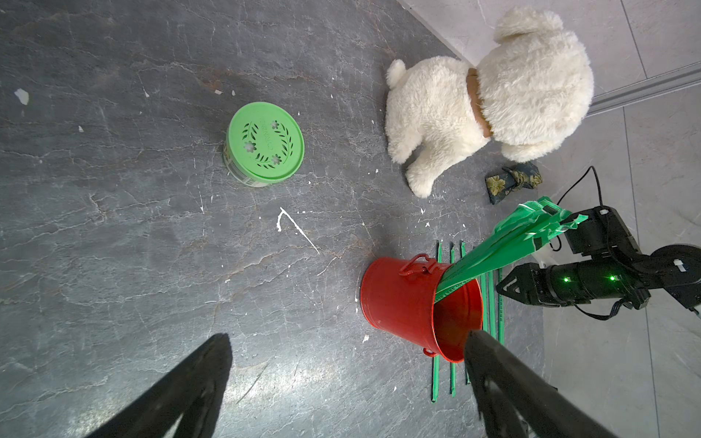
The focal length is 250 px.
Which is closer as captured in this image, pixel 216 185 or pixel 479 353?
pixel 479 353

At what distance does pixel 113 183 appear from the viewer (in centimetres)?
19.4

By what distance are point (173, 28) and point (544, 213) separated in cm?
34.6

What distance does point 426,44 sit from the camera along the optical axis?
17.62 inches

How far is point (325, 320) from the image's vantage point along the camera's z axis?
29.6 cm

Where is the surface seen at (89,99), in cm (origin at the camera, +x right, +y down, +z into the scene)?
(-20.5, -8.8, 18.8)

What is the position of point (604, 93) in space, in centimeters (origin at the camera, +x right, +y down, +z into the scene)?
(67.9, -31.5, 65.1)

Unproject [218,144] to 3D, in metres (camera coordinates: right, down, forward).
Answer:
(-0.129, -0.069, 0.238)

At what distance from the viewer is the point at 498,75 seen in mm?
270

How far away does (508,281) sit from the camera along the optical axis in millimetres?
505

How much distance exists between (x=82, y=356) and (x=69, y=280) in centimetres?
5.3

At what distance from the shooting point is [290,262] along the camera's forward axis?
0.275m

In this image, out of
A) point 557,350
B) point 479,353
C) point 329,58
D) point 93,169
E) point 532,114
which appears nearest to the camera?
point 479,353

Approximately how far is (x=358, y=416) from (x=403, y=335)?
0.126 m

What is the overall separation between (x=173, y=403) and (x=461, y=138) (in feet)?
1.138

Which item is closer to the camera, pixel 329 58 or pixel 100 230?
pixel 100 230

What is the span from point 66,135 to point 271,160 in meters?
0.147

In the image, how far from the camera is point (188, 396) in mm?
74

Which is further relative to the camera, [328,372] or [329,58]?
[329,58]

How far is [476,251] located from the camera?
0.699 feet

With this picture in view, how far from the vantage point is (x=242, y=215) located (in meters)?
0.248

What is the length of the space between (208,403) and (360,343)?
26.4cm

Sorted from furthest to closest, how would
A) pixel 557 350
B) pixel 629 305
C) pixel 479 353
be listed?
1. pixel 557 350
2. pixel 629 305
3. pixel 479 353
